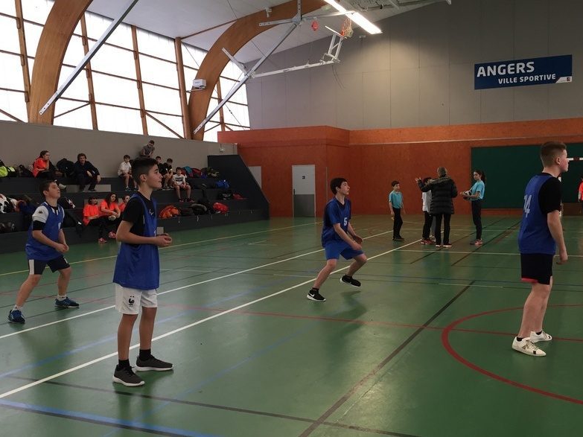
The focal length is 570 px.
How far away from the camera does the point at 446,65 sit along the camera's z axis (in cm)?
2777

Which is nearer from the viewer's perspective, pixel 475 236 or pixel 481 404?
pixel 481 404

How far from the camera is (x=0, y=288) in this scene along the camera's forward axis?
30.6ft

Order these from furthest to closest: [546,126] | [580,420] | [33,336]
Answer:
1. [546,126]
2. [33,336]
3. [580,420]

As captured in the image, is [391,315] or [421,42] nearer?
[391,315]

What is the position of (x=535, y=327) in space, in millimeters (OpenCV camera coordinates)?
(2248, 1001, 5200)

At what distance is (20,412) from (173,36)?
2652cm

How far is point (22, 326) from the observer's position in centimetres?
665

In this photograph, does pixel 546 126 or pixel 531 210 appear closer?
pixel 531 210

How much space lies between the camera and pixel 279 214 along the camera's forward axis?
28.4 meters

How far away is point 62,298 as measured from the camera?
24.9 feet

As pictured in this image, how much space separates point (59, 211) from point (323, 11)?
21.3 m

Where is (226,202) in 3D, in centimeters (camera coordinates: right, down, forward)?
(-283, -72, 2492)

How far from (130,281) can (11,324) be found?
10.1 feet

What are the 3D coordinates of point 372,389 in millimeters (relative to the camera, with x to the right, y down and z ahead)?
(613, 1293, 4281)

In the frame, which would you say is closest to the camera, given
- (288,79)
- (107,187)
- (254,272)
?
(254,272)

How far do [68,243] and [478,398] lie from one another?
14521 millimetres

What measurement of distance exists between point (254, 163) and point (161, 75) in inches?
243

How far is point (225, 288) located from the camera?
8.76 metres

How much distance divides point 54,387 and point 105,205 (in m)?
13.7

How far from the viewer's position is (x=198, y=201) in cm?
2284

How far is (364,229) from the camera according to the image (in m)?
19.3

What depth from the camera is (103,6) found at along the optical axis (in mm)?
23374
